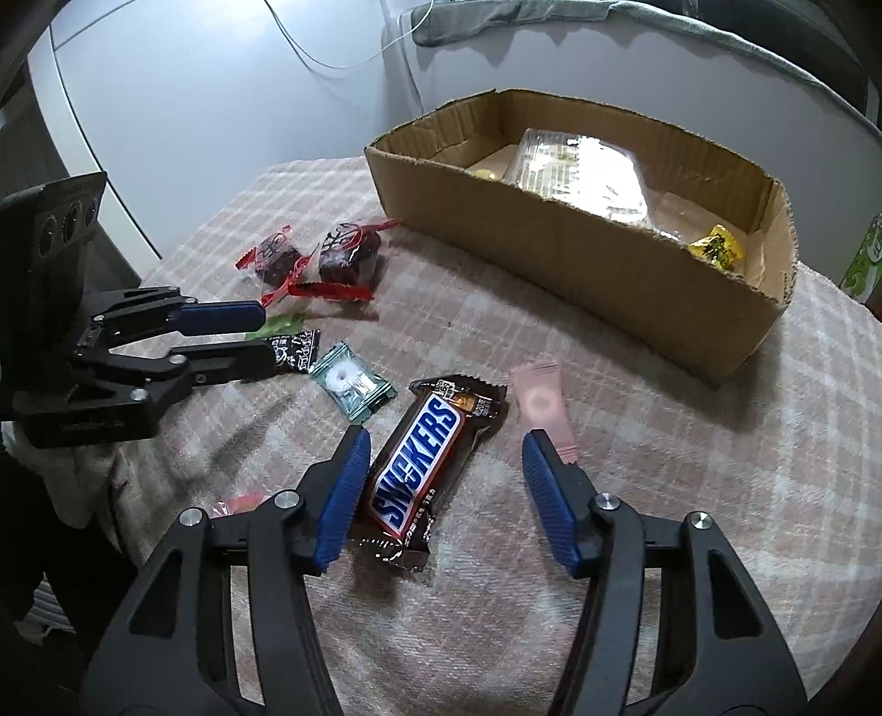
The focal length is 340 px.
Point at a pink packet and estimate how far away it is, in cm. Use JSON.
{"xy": [537, 381], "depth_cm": 14.6}
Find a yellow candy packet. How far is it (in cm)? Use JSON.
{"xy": [721, 249], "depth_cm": 15.3}
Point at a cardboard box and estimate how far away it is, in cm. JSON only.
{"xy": [703, 316], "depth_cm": 10.8}
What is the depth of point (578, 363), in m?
0.15
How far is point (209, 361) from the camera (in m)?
0.13
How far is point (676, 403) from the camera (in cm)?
12.9
